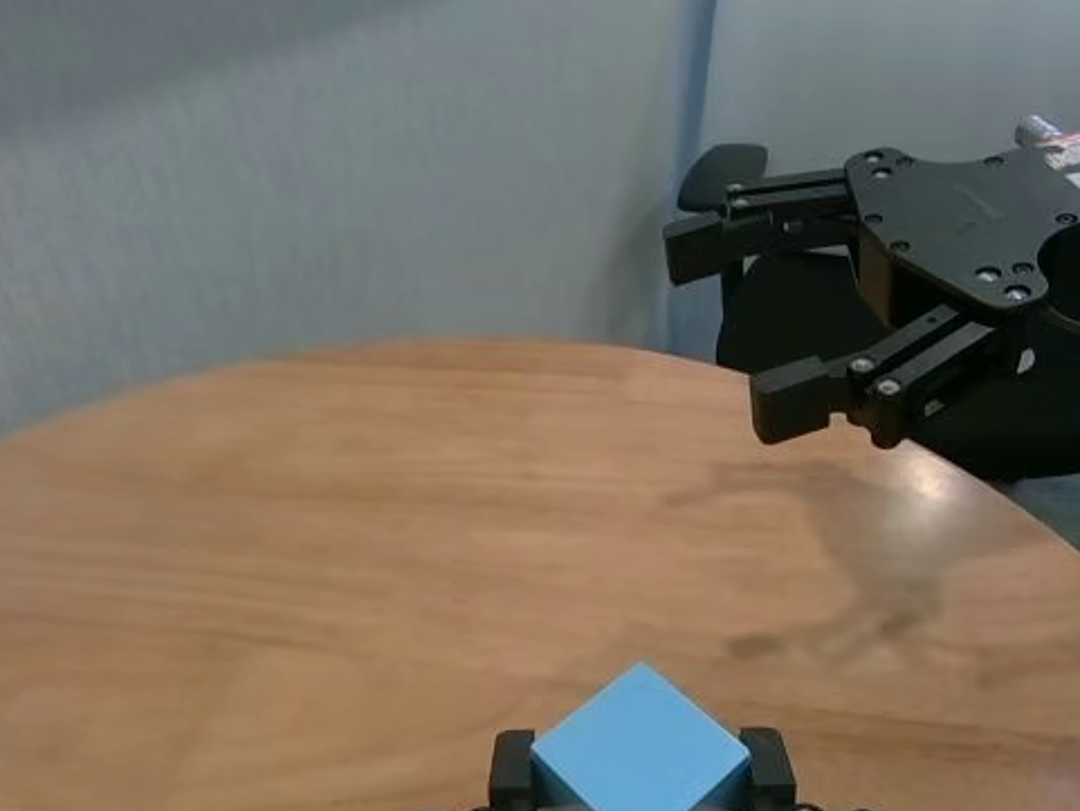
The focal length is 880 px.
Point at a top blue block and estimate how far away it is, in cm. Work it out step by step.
Position in the image: (636, 758)
Opposite edges: (587, 806), (707, 714)
Size in pixels = √((707 - 587)² + (806 - 714)²) = 151 px
Real size ≈ 2.8 cm
Depth = focal length · real size / size in pixels = 880 · 2.8 / 151 = 16.3 cm
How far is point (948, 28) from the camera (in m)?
1.09
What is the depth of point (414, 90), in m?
0.70
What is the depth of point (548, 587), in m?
0.34
